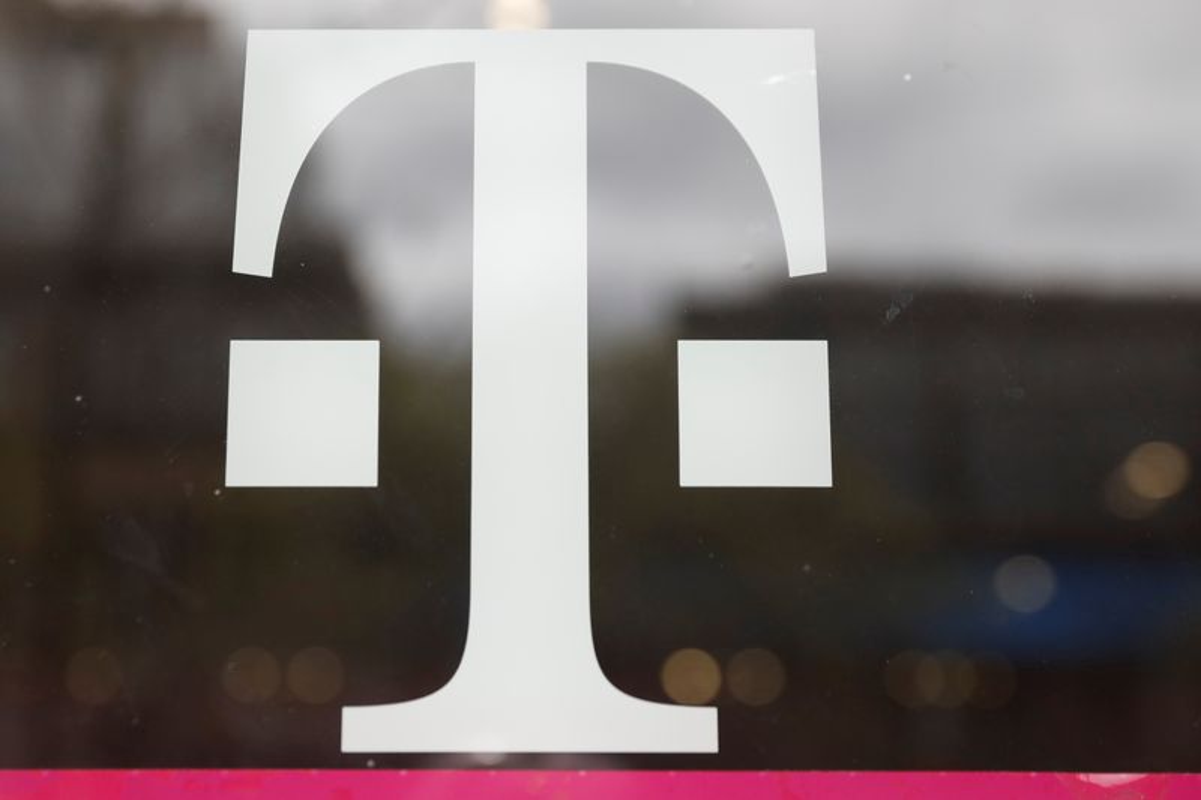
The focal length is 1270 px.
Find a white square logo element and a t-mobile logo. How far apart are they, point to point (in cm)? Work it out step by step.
White square logo element: at (304, 413), depth: about 51.8 cm
T-mobile logo: at (527, 360), depth: about 52.0 cm
Difference in the image plane: about 9.4 cm
Depth difference = 52.0 - 51.8 = 0.2 cm
Total distance = sqrt(difference in the image plane^2 + depth difference^2) = sqrt(9.4^2 + 0.2^2) = 9.4 cm
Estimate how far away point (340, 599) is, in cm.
51.1
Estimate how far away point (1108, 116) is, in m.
0.529
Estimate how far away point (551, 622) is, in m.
0.514
